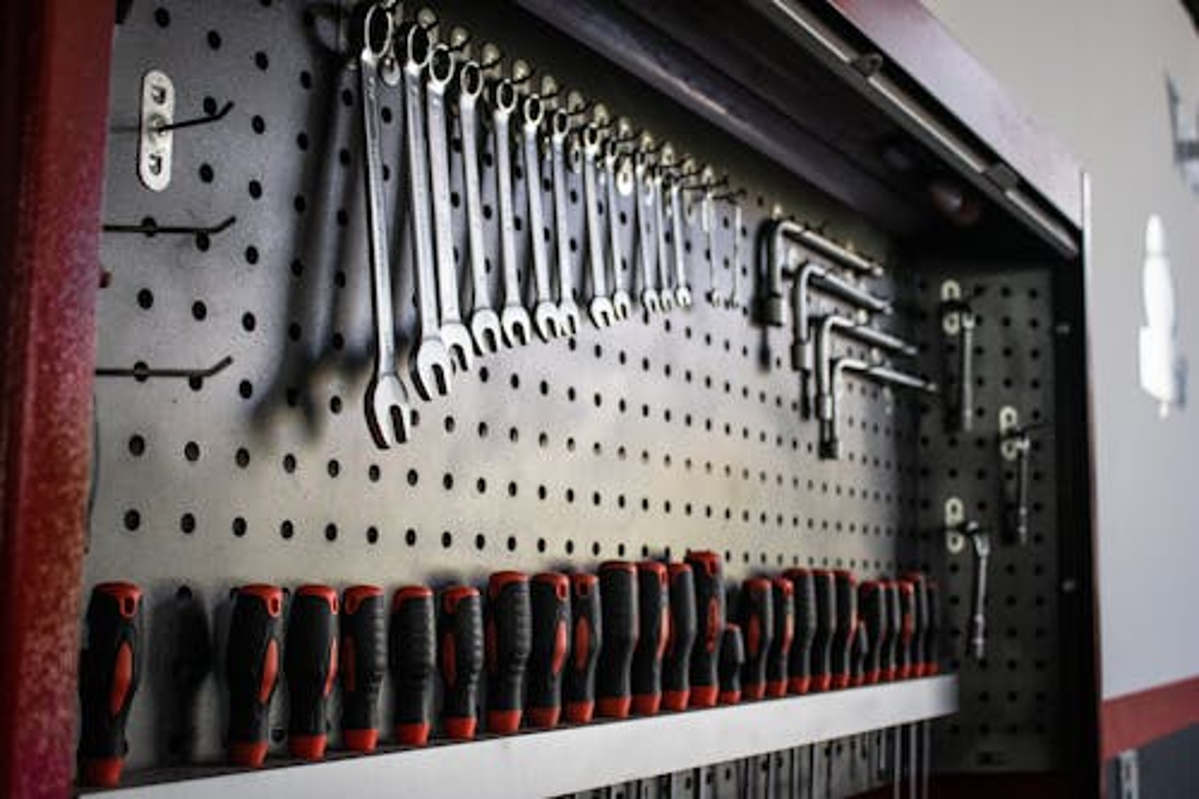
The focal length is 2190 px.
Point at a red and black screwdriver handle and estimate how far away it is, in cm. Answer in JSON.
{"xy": [109, 680], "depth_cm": 128.6}
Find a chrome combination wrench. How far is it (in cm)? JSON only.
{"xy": [425, 269], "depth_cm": 151.8}
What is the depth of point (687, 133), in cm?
192.6
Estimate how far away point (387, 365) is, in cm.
148.5
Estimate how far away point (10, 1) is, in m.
1.133
